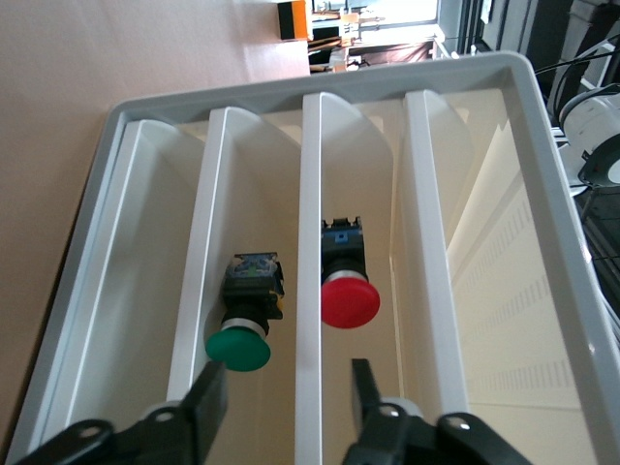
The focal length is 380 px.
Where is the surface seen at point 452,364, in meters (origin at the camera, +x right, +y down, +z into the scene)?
(0.066, 0.060, 0.176)

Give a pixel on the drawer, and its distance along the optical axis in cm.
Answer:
(310, 194), 21.4 cm

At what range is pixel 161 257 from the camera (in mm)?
290

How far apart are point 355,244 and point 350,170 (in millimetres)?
79

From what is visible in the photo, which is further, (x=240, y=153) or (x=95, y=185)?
(x=240, y=153)

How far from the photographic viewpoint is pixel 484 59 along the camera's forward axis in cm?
23.5

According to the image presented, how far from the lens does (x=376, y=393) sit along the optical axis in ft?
0.420

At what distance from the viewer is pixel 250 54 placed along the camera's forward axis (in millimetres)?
634

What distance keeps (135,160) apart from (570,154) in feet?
2.304

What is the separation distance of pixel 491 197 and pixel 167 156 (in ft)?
0.839

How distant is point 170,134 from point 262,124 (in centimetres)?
7.2

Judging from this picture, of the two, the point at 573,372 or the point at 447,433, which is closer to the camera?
the point at 447,433

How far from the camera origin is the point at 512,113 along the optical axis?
0.231 metres

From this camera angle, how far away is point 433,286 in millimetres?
192

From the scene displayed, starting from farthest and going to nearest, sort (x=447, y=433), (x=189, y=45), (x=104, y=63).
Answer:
(x=189, y=45) → (x=104, y=63) → (x=447, y=433)

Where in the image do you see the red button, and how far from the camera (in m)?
[348, 281], 0.211 m

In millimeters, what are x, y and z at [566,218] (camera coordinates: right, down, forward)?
(128, -9, 189)

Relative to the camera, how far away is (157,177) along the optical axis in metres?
0.290

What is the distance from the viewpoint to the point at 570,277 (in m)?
0.179
